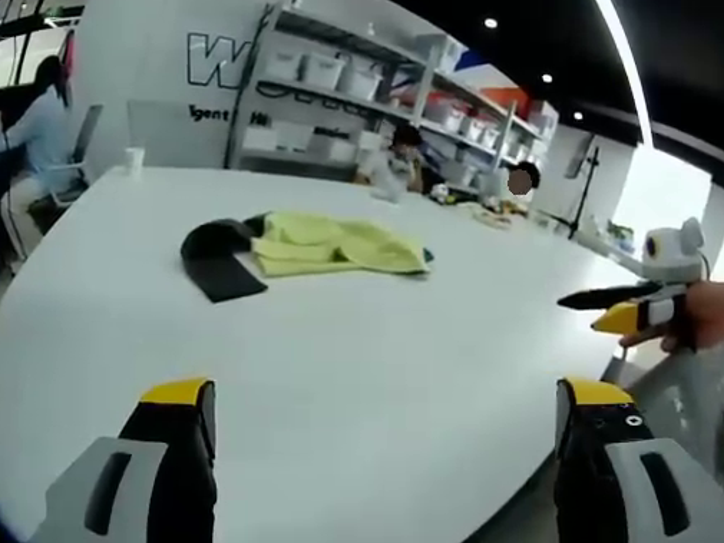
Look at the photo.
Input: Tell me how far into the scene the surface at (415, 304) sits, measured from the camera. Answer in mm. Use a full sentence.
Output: Relative to the camera, the surface at (415, 304) sits at a depth of 481 mm.
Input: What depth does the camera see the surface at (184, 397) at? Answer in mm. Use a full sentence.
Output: The picture puts the surface at (184, 397) at a depth of 85 mm.
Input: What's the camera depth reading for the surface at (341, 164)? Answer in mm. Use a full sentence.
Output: Seen from the camera, the surface at (341, 164) lies at a depth of 2471 mm.
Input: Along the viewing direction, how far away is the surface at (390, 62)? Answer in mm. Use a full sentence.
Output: The picture puts the surface at (390, 62) at a depth of 2587 mm.
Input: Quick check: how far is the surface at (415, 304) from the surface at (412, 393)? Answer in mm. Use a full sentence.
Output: Taking depth into account, the surface at (415, 304) and the surface at (412, 393) are 196 mm apart.
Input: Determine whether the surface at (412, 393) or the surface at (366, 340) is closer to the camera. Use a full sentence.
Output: Between the surface at (412, 393) and the surface at (366, 340), the lens is nearest to the surface at (412, 393).
